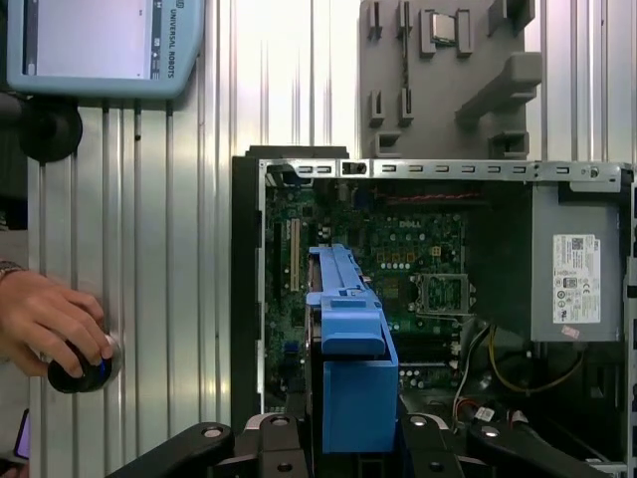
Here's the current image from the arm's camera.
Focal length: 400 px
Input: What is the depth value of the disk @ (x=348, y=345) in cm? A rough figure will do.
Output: 11 centimeters
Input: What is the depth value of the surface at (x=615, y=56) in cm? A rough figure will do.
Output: 51 centimeters
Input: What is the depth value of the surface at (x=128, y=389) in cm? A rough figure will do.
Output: 49 centimeters
